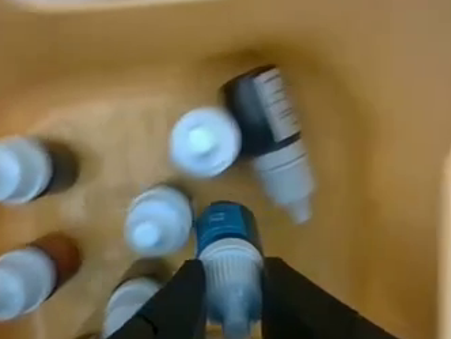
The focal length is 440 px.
Q1. If the blue-capped bottle near [230, 245] had been mistakenly moved to exactly where the white-capped bottle near [156, 233] is, which way would it need to go back in the image, right or left?
A) right
B) left
A1. A

Q2. Suppose the image were accidentally flipped horizontally. Would the blue-capped bottle near [230, 245] then show up to the left or right of the white-capped bottle near [156, 233]?
A) right
B) left
A2. B

